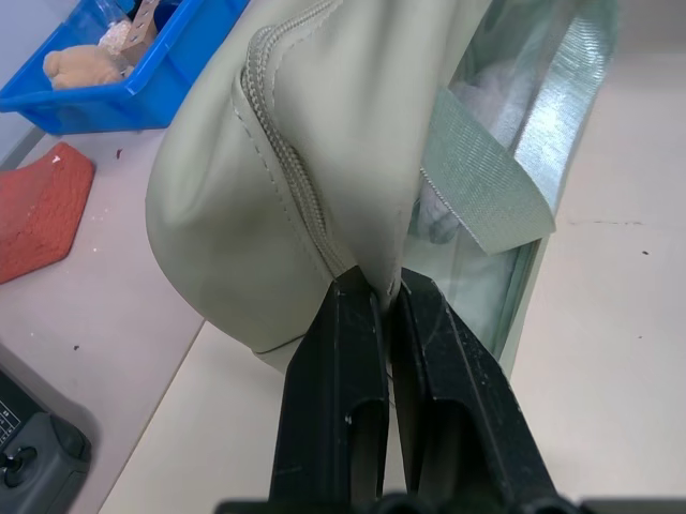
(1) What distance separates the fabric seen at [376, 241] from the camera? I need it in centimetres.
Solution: 7.7
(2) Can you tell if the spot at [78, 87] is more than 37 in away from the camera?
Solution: No.
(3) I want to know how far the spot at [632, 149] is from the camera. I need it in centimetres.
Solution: 22.1
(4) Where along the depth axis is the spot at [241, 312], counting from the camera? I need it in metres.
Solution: 0.126
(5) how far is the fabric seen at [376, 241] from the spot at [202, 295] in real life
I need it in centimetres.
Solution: 6.4
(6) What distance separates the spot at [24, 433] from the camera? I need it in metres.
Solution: 0.235
